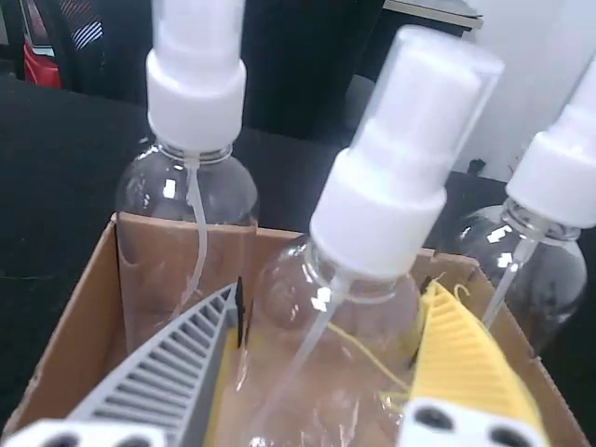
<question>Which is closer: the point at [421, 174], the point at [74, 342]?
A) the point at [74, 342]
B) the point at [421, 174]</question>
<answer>B</answer>
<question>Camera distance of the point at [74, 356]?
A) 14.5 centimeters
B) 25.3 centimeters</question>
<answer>A</answer>
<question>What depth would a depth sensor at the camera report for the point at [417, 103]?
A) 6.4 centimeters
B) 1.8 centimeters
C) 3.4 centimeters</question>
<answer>A</answer>
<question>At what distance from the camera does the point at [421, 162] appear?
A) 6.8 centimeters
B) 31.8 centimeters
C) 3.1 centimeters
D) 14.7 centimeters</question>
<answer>A</answer>
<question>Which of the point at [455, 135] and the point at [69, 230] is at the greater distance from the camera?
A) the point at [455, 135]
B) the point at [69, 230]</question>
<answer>B</answer>
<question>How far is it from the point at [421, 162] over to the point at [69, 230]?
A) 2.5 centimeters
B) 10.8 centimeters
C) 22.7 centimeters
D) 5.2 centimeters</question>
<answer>C</answer>
